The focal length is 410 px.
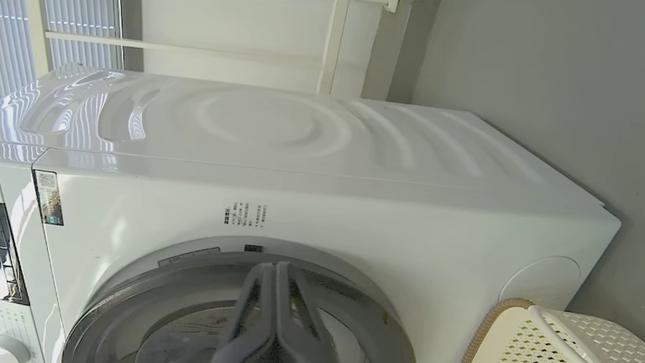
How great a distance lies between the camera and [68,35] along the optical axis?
104.1 centimetres

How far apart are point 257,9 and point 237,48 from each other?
4.60 inches

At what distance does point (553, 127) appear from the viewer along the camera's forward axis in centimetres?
69.7

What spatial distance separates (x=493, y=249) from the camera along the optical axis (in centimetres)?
51.2

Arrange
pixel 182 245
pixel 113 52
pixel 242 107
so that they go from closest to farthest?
pixel 182 245 → pixel 242 107 → pixel 113 52

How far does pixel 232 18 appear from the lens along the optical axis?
1141 mm

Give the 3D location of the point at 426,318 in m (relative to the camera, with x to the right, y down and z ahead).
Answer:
(0.134, 0.179, 0.553)

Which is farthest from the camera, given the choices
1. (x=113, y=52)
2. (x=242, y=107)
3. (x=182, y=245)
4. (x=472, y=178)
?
(x=113, y=52)

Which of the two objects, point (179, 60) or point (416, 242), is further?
point (179, 60)

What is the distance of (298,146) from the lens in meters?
0.544

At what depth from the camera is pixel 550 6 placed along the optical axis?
72.7 centimetres

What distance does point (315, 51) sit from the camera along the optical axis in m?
1.213

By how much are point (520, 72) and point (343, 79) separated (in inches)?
22.28

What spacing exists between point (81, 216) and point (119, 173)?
7.1cm

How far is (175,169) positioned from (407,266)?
0.972 ft

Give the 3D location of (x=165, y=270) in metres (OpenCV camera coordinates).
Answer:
(-0.169, 0.096, 0.420)

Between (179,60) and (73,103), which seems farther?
(179,60)

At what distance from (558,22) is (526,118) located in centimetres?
15.3

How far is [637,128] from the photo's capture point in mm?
558

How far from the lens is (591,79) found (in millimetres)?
635

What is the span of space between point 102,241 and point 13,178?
0.377ft

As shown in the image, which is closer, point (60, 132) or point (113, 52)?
point (60, 132)

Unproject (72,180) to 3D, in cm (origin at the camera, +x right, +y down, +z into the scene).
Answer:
(-26.6, -0.3, 40.4)
